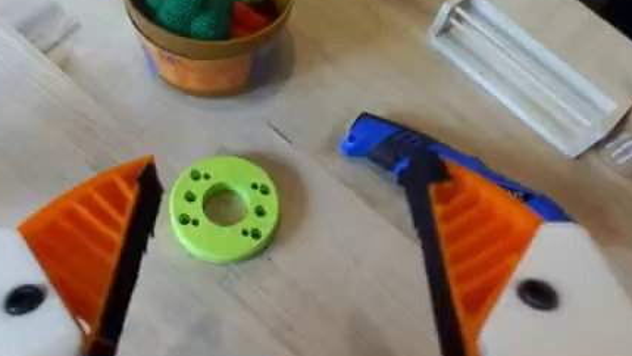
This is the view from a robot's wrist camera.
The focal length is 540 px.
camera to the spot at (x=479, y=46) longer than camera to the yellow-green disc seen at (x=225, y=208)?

yes

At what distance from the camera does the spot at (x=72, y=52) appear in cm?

47.9 centimetres

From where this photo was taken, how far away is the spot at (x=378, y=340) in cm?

42.7 centimetres

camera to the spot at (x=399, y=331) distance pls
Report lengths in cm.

43.3 centimetres

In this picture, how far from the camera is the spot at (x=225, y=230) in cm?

41.8 centimetres

